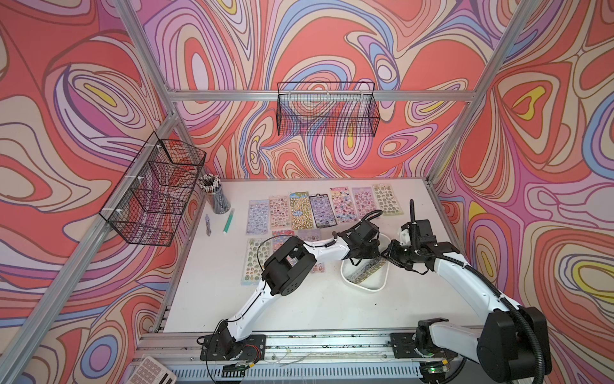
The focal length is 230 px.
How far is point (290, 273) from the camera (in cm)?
56.9
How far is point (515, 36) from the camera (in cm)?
74.9
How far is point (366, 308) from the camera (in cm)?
82.5
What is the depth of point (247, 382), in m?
0.696
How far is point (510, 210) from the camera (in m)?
0.770
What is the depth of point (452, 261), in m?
0.558
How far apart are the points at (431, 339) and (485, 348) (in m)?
0.226
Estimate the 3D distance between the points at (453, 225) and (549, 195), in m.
0.462
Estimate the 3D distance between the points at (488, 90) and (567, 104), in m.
0.313
